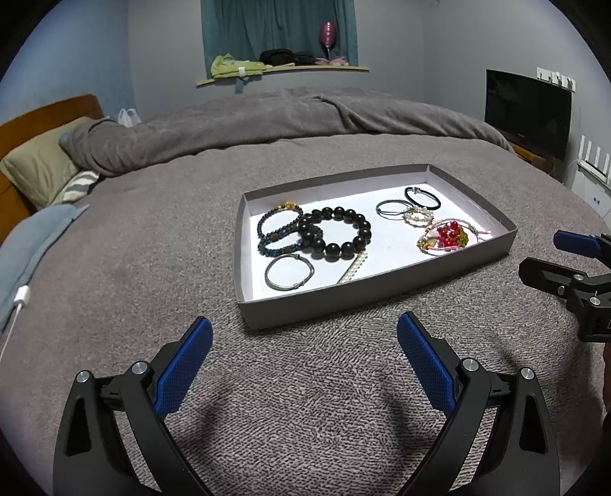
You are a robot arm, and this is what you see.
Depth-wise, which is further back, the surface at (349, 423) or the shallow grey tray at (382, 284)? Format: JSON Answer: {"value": "shallow grey tray at (382, 284)"}
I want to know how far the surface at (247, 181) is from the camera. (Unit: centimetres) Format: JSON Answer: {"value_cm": 41.4}
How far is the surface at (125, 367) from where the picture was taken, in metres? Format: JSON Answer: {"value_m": 0.140}
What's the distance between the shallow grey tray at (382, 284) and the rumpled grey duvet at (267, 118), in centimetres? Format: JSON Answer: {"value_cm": 65.3}
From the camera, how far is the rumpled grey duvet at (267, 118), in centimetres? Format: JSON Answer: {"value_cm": 62.6}
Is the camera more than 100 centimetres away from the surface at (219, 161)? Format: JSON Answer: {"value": false}
